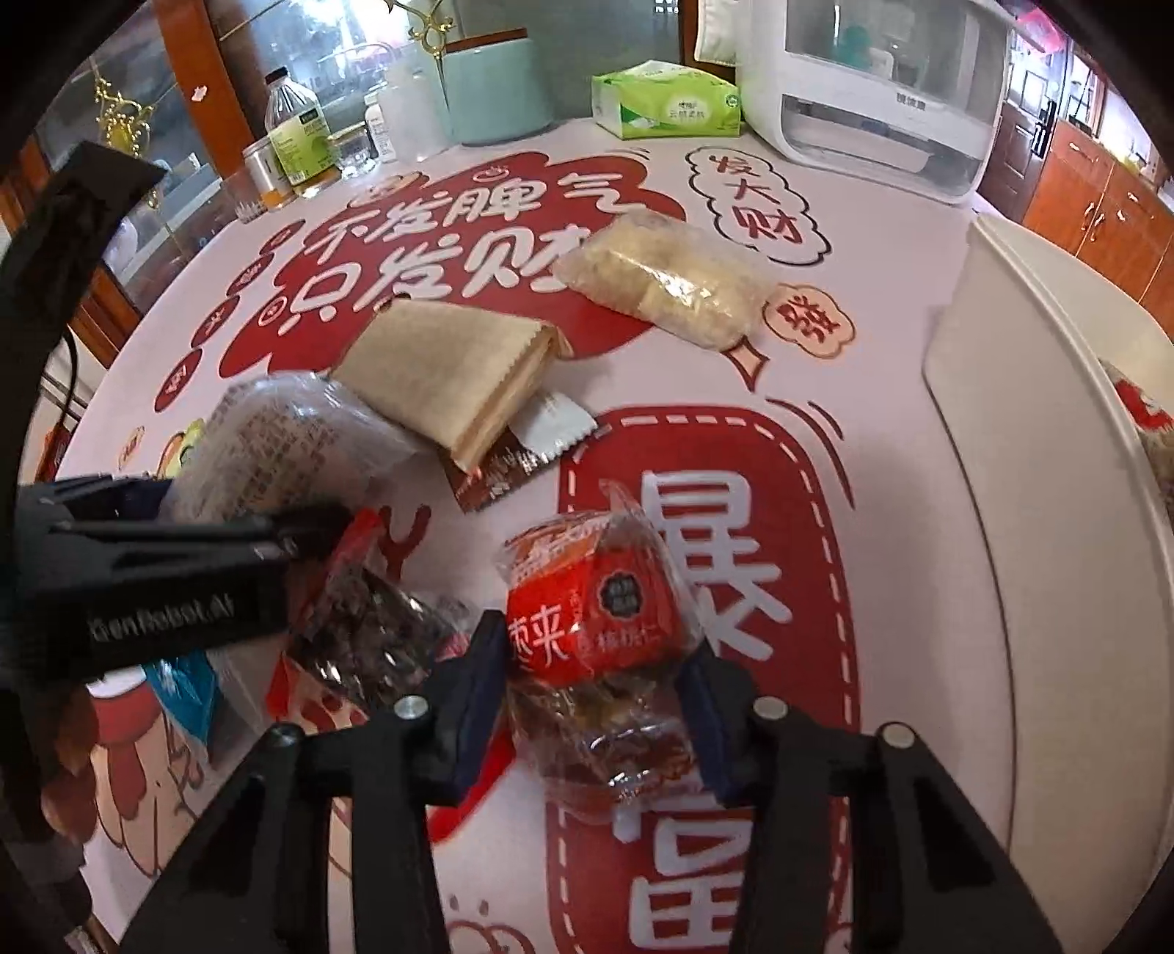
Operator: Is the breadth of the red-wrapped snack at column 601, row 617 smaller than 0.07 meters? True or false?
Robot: true
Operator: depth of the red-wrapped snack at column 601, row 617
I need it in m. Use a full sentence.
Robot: In camera coordinates, the red-wrapped snack at column 601, row 617 has a depth of 0.088 meters.
